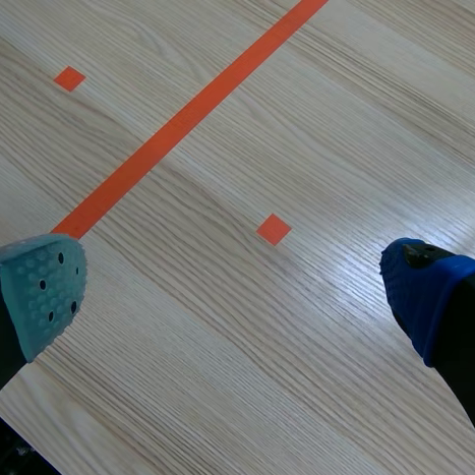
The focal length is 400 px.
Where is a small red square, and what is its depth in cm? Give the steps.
Location: (275, 229)
Edges: (265, 239), (281, 221)
Apparent size = √((281 − 265)² + (239 − 221)²) = 24 px
Real size ≈ 2.0 cm
Depth = focal length × real size ÷ apparent size = 400 × 2.0 ÷ 24 = 33.3 cm
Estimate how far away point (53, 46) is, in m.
0.351
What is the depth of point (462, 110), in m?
0.380
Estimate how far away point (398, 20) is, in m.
0.412
